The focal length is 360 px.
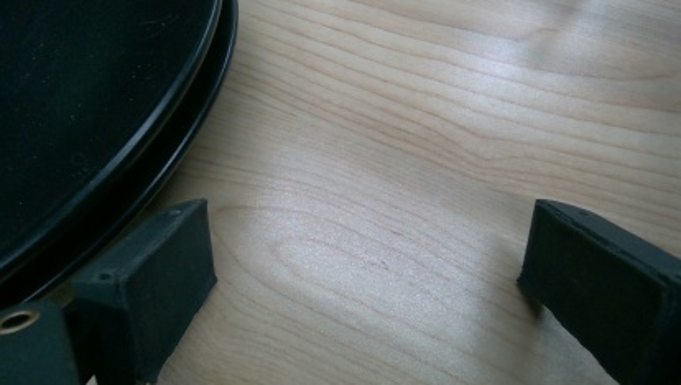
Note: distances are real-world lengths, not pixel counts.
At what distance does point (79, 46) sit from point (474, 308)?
0.133 meters

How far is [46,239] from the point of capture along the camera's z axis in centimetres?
6.6

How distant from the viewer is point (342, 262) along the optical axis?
10.1cm

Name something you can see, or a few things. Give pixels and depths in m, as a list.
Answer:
- pale wooden table (416, 119): 0.125 m

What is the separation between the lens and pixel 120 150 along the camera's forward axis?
0.239 feet

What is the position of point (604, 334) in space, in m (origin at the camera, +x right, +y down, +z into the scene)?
(0.048, 0.026, 0.065)

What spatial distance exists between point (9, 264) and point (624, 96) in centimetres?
18.2

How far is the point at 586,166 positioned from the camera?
116 millimetres

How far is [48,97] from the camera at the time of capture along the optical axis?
94mm

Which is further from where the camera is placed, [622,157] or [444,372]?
[622,157]

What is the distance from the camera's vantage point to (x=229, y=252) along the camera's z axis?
0.335ft

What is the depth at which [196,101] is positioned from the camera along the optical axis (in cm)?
9.1

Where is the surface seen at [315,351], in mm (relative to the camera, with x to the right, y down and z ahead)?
(-6, 40, 90)

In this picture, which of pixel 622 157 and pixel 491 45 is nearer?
pixel 622 157

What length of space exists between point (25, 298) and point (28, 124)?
0.050 m

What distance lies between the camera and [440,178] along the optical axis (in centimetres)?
11.4

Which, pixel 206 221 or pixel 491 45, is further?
pixel 491 45

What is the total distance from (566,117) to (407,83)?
2.25 inches
